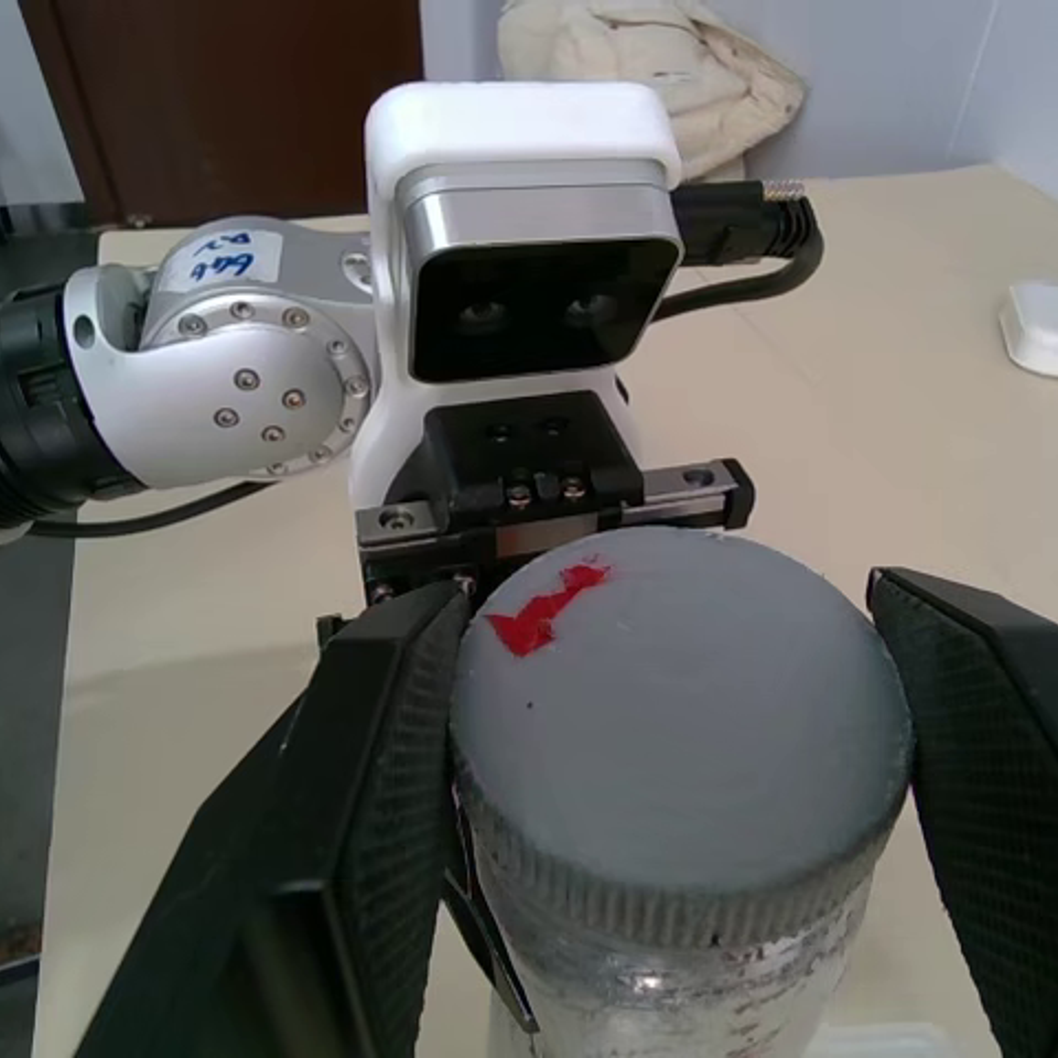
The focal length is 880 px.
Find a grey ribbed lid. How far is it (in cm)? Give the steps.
Position in the image: (671, 706)
Endpoints: (455, 736), (909, 736)
Size in the image = 909 - 455 = 454 px
Physical size ≈ 4.5 cm
Depth = focal length × physical size / size in the image = 880 × 4.5 / 454 = 8.7 cm
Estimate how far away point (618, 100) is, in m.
0.133
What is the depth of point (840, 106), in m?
0.989
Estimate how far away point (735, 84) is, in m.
1.082
